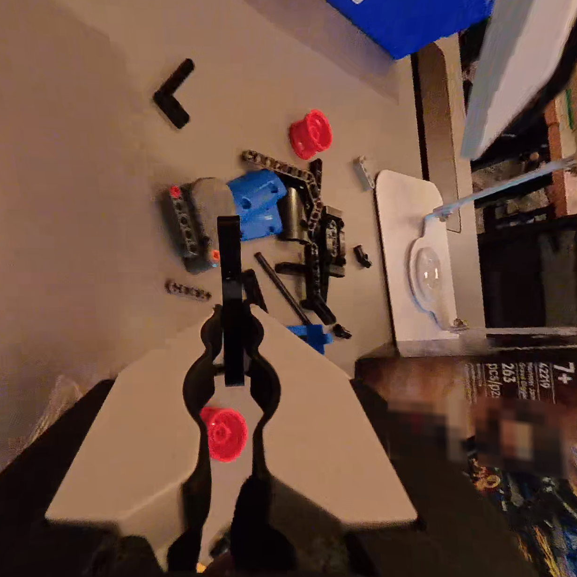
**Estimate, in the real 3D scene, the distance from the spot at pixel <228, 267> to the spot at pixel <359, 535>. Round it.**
0.10 m

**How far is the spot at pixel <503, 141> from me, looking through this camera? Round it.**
1.96 m

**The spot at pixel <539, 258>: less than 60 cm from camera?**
No

